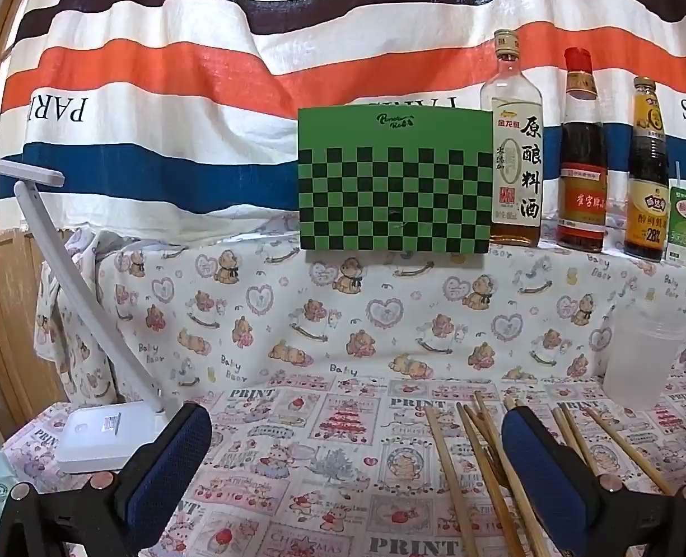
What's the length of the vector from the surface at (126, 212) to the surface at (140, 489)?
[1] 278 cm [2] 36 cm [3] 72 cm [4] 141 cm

[2]

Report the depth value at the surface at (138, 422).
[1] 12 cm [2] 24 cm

[2]

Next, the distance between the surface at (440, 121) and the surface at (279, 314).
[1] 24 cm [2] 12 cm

[1]

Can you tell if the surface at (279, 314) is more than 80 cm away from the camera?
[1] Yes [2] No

[2]

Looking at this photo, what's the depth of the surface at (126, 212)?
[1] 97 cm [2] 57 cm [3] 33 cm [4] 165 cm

[3]

